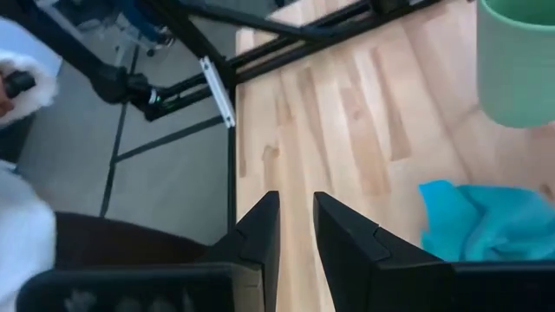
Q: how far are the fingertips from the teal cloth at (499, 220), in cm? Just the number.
29.2
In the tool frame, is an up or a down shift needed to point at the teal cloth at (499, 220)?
down
